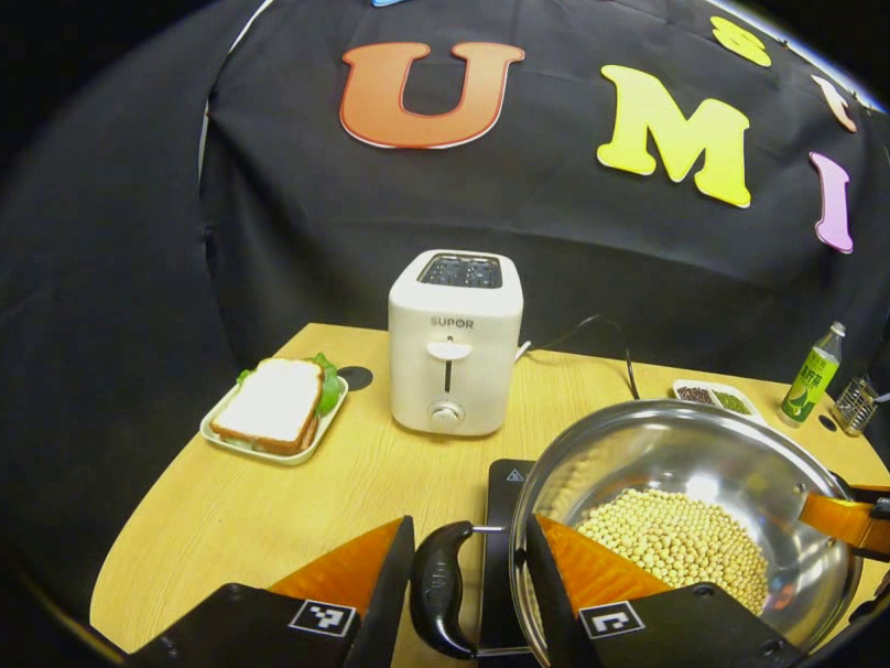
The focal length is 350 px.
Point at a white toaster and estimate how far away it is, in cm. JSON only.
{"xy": [456, 292], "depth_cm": 28.4}
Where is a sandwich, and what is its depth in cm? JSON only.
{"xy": [290, 388], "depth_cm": 31.5}
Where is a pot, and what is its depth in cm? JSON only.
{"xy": [676, 446], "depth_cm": 21.4}
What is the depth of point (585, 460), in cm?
19.3
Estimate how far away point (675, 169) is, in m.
0.433
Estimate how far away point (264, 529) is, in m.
0.207
